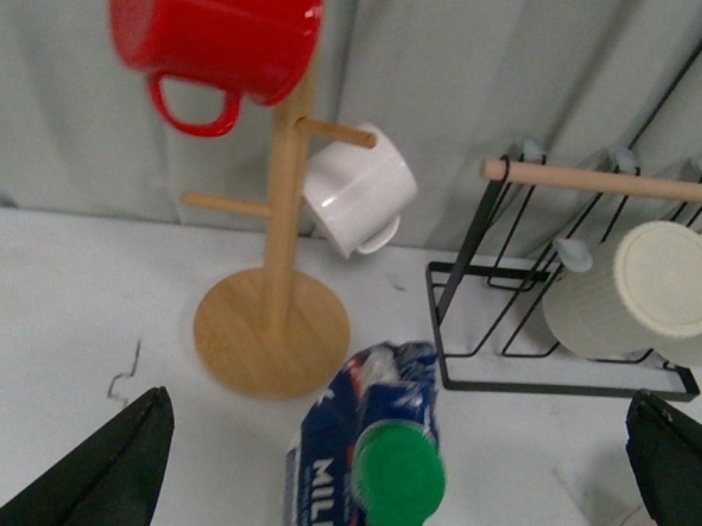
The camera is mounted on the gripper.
Q: To get the tool pointing straight at the cup at pixel (217,10), which way do I go and by how much in cm?
A: Before approaching the cup at pixel (217,10), the arm must first move 5.6 centimetres to the left and 5.2 centimetres up.
Q: How far past the fingertips, in the pointing direction, is the cup at pixel (217,10) in cm?
A: Measured along the approach axis, the fingertips are short of the cup at pixel (217,10) by 16.0 centimetres.
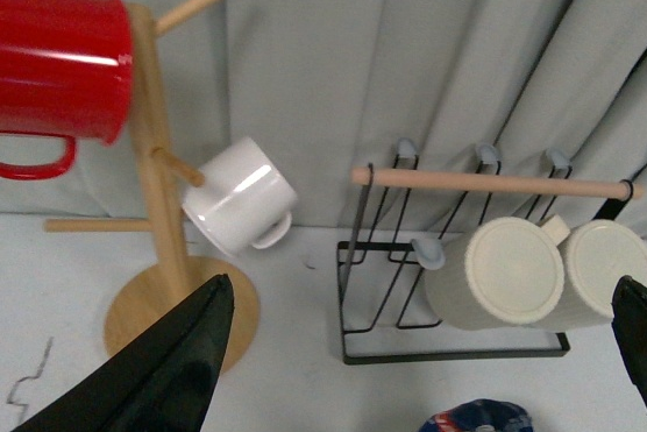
Q: How far past the fingertips, in the pointing direction, is the cup at pixel (241,206) in cm?
A: Measured along the approach axis, the fingertips are short of the cup at pixel (241,206) by 19.3 centimetres.
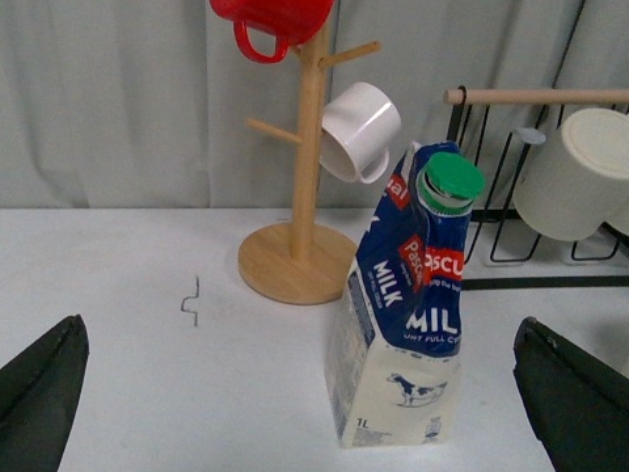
Q: How far past the fingertips, in the pointing direction, is the cup at pixel (362,121) in cm?
A: Measured along the approach axis, the fingertips are short of the cup at pixel (362,121) by 36.5 centimetres.
